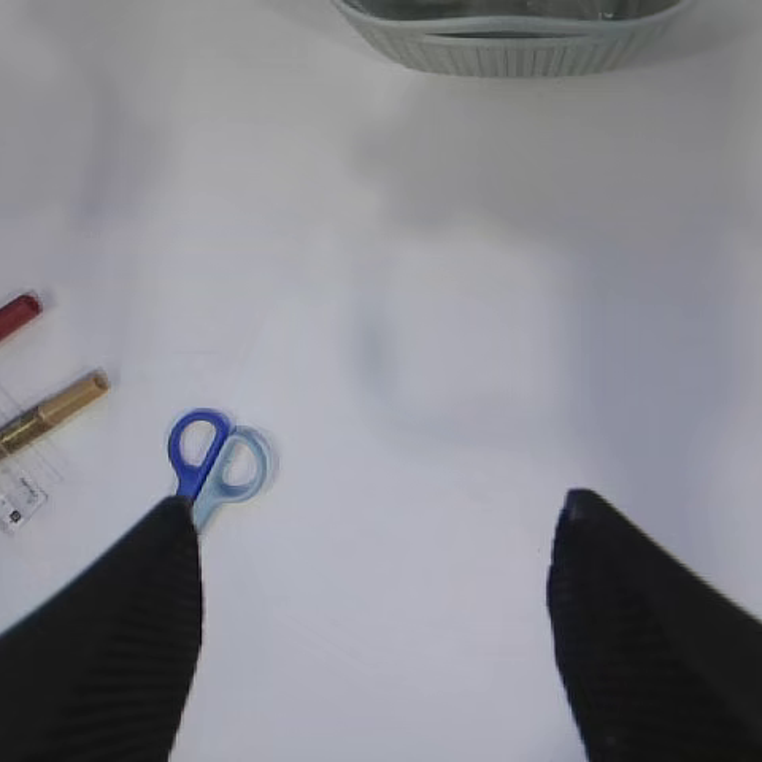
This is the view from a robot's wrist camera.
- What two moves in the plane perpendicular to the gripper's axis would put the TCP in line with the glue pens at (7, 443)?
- The sideways and vertical offset from the gripper's axis to the glue pens at (7, 443) is 17.9 centimetres left and 13.3 centimetres down.
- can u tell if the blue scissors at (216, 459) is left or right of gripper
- I'd say left.
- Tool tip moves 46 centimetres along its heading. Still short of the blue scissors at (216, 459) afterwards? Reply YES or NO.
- NO
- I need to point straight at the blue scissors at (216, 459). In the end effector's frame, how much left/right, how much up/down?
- It's 7.1 centimetres left and 13.2 centimetres down in the gripper's frame.
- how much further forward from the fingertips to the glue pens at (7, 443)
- Roughly 24.6 centimetres ahead of the tips.
